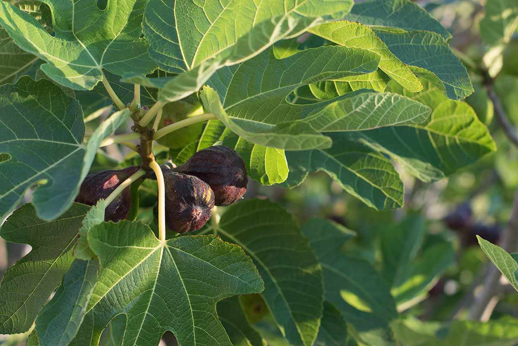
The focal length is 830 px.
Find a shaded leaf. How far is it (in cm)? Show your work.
Location: (352, 171)
Opposite edges: (287, 152), (402, 188)
Size in pixels = sqrt((402 - 287)^2 + (188 - 152)^2) = 121 px
True size ≈ 9.8 cm
Distance from the camera = focal length * true size / size in pixels = 830 * 9.8 / 121 = 67.2 cm
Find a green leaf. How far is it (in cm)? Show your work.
Location: (435, 142)
Opposite edges: (358, 139), (490, 135)
Size in pixels = sqrt((490 - 358)^2 + (139 - 135)^2) = 132 px
True size ≈ 11.3 cm
Distance from the camera = focal length * true size / size in pixels = 830 * 11.3 / 132 = 71.1 cm
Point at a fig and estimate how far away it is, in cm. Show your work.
Location: (218, 173)
Opposite edges: (192, 155), (246, 190)
Size in pixels = sqrt((246 - 192)^2 + (190 - 155)^2) = 64 px
True size ≈ 4.3 cm
Distance from the camera = focal length * true size / size in pixels = 830 * 4.3 / 64 = 55.8 cm
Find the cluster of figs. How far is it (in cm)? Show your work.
Location: (181, 187)
Opposite edges: (75, 200), (246, 180)
Size in pixels = sqrt((246 - 75)^2 + (200 - 180)^2) = 172 px
True size ≈ 11.5 cm
Distance from the camera = focal length * true size / size in pixels = 830 * 11.5 / 172 = 55.5 cm
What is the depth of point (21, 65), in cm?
66.4
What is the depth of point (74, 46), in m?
0.553
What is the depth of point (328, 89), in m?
0.620
